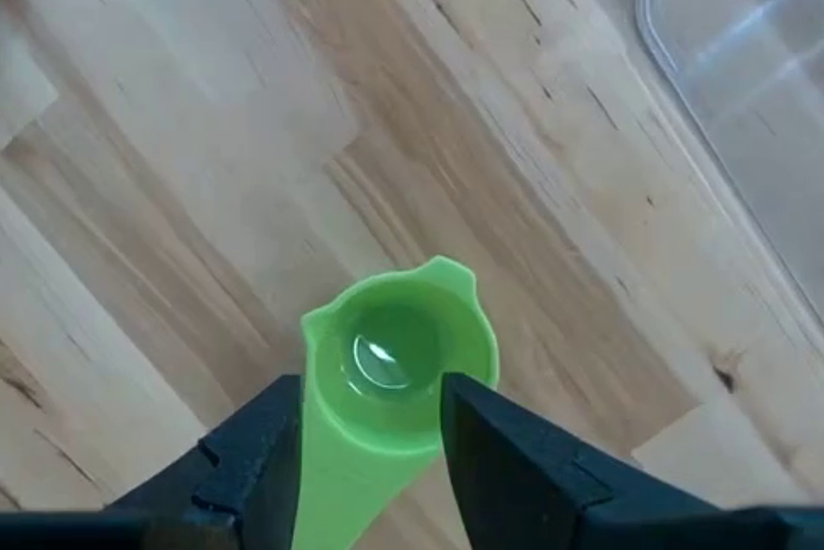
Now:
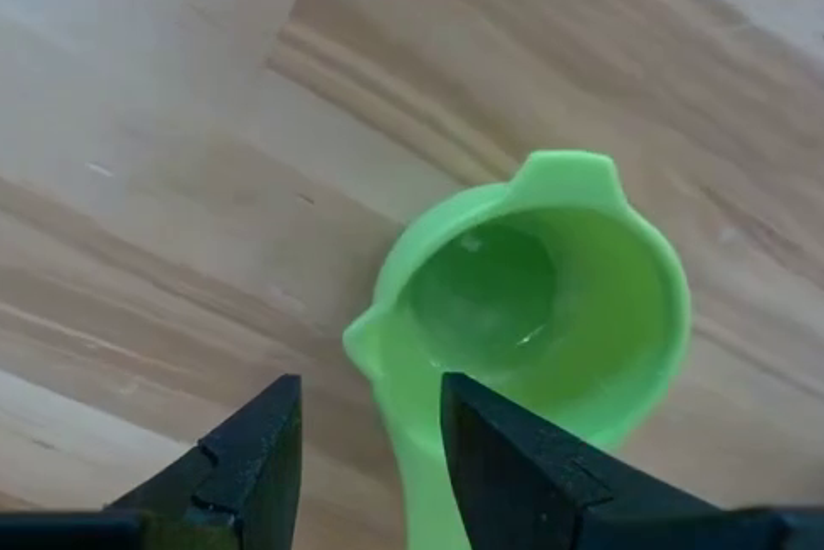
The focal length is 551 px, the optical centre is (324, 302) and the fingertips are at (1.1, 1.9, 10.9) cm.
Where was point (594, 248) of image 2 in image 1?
[457, 331]
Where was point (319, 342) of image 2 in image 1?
[279, 337]
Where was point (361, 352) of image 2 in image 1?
[310, 332]
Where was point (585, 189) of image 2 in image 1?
[457, 284]
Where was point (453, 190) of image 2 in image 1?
[391, 275]
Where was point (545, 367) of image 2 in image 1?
[410, 407]
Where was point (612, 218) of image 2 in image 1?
[468, 306]
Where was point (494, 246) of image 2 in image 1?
[403, 319]
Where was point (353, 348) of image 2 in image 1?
[306, 328]
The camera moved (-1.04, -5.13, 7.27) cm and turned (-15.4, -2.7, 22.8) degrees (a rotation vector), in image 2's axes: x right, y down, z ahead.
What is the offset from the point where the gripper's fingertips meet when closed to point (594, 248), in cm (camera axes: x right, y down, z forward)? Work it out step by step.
Match in image 1: (457, 331)
Lens distortion: small
Without the rotation = (457, 331) rotated by (15.4, 2.7, -22.8) degrees = (460, 122)
Parallax in x = 460 − 594 = -134 px
Pixels from centre = 460 − 324 = 136 px
Depth = (focal length × move right − pixels from centre × move ahead) ÷ parallax = (551 × (-1.04) − 136 × 7.27) ÷ (-134) = (-573.04 − 988.72) ÷ (-134) = -1561.76 ÷ (-134) = 11.7 cm
Right of the camera = (x − centre x) × depth ÷ focal length = (594 − 324) × 11.7 ÷ 551 = 5.7 cm
Down from the camera = (y − centre y) × depth ÷ focal length = (248 − 302) × 11.7 ÷ 551 = -1.1 cm
From the fingertips = (right, down, depth) − fingertips = (5.7, -1.1, 11.7) − (1.1, 1.9, 10.9) = (4.6, -3.0, 0.8) cm
If I closed now, would that point be between the fingertips? no
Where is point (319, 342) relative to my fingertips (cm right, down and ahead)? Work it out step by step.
Match in image 1: (279, 337)
Lens distortion: small
Without the rotation = (279, 337) rotated by (15.4, 2.7, -22.8) degrees = (292, 201)
Parallax in y = 201 − 342 = -141 px
Pixels from centre = 201 − 302 = -101 px
Depth = (focal length × move down − pixels from centre × move ahead) ÷ parallax = (551 × (-5.13) − (-101) × 7.27) ÷ (-141) = (-2826.63 − (-734.27)) ÷ (-141) = -2092.36 ÷ (-141) = 14.8 cm
Right of the camera = (x − centre x) × depth ÷ focal length = (319 − 324) × 14.8 ÷ 551 = -0.1 cm
Down from the camera = (y − centre y) × depth ÷ focal length = (342 − 302) × 14.8 ÷ 551 = 1.1 cm
From the fingertips = (right, down, depth) − fingertips = (-0.1, 1.1, 14.8) − (1.1, 1.9, 10.9) = (-1.2, -0.8, 3.9) cm
If I closed now, would that point be between the fingertips? no
